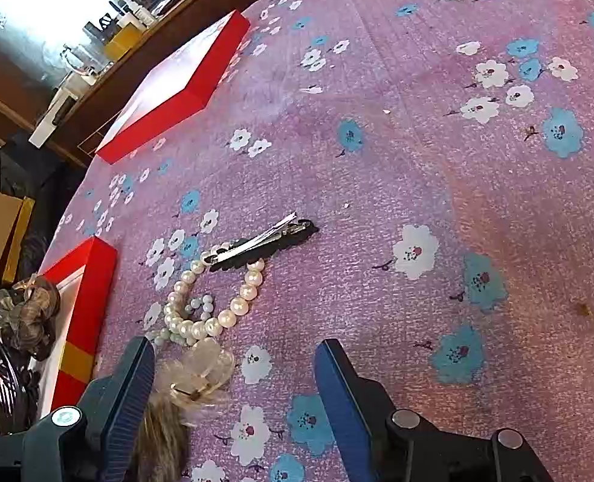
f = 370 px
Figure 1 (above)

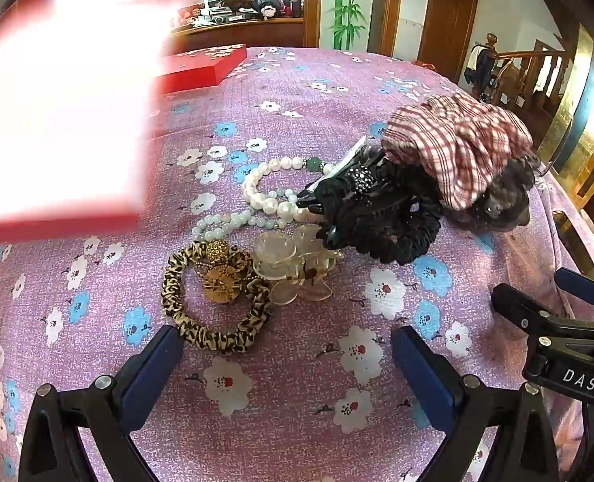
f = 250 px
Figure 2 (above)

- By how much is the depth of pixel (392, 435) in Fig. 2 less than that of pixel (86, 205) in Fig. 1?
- 430 mm
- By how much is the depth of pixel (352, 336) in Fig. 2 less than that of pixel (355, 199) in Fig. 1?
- 86 mm
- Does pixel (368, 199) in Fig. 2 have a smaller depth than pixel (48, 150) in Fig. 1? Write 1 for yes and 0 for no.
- 1
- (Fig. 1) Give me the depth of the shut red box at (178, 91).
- about 411 mm
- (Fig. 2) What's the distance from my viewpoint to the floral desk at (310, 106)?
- about 263 mm
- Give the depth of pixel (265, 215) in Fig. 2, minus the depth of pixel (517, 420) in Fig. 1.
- 57 mm
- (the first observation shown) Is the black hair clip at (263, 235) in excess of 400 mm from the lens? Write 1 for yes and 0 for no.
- 0
